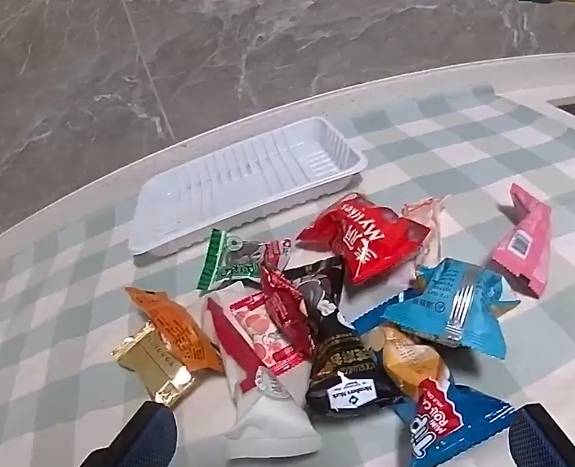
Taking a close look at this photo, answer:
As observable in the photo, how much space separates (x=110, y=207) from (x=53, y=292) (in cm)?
16.9

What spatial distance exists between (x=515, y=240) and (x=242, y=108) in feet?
1.386

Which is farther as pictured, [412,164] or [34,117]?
[34,117]

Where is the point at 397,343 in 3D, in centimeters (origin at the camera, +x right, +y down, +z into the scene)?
(6.3, 6.3, 22.3)

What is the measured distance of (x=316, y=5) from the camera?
51.0 cm

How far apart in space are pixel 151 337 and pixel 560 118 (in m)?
0.579

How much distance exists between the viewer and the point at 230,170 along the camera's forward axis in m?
0.570

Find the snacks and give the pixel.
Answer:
(355,318)

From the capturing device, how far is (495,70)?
584 mm

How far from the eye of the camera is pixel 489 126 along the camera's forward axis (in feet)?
1.622

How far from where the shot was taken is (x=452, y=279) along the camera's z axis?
0.217 meters

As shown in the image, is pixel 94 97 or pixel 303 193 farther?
pixel 94 97

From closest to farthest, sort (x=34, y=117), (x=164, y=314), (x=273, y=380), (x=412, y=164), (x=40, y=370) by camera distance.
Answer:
(x=273, y=380) → (x=164, y=314) → (x=40, y=370) → (x=412, y=164) → (x=34, y=117)

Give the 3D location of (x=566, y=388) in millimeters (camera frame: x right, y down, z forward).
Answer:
(165, 89, 188)

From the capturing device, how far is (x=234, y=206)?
481 mm

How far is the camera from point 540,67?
0.590m

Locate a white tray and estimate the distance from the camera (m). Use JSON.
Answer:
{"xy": [249, 176], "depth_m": 0.541}

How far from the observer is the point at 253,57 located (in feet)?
1.751

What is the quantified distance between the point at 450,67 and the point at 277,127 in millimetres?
293
